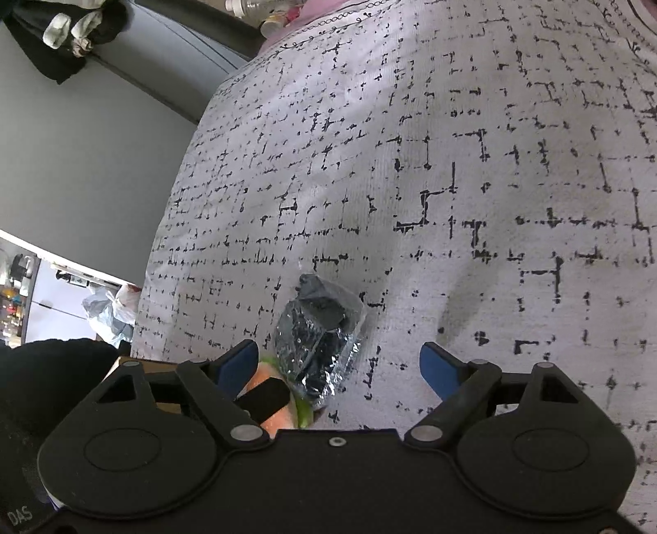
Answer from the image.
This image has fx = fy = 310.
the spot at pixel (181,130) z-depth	1366 mm
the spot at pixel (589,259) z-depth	120 mm
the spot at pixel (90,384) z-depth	707 mm
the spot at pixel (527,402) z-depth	60 mm
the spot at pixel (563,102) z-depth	140 mm
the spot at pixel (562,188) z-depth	135 mm
